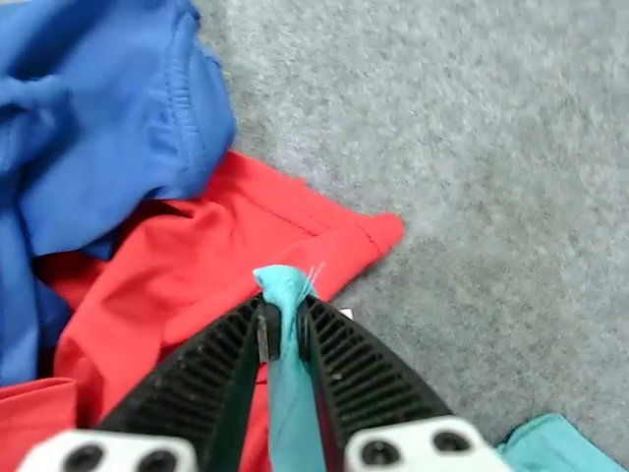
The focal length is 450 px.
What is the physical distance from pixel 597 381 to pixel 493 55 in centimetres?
17.1

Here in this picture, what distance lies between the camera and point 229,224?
210 millimetres

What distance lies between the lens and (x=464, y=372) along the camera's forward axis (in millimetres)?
218

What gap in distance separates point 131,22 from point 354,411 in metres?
0.179

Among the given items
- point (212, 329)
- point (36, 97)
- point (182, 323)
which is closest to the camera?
point (212, 329)

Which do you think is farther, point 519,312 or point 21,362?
point 519,312

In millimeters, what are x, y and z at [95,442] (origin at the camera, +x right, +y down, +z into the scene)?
(-33, 34, 73)

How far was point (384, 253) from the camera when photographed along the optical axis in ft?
0.699

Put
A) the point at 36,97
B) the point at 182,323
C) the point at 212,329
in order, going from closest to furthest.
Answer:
1. the point at 212,329
2. the point at 36,97
3. the point at 182,323

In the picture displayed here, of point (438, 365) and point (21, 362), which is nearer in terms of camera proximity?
point (21, 362)

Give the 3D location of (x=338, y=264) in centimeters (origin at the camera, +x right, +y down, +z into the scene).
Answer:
(1.6, 1.5, 20.1)

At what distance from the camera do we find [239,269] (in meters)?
0.211

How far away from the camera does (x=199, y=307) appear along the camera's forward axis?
20.5cm

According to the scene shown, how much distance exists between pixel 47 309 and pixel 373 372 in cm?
15.2

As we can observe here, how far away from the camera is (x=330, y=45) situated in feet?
0.698

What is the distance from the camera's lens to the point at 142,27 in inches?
7.43

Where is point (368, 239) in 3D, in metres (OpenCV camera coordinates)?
(0.030, 0.004, 0.206)

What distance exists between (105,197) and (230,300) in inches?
2.72

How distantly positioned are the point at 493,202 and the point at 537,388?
95mm

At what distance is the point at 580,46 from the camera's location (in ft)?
0.731

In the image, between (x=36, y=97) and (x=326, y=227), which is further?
(x=326, y=227)

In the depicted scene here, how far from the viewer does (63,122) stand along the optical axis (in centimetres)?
18.2

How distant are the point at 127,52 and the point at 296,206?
0.097 m
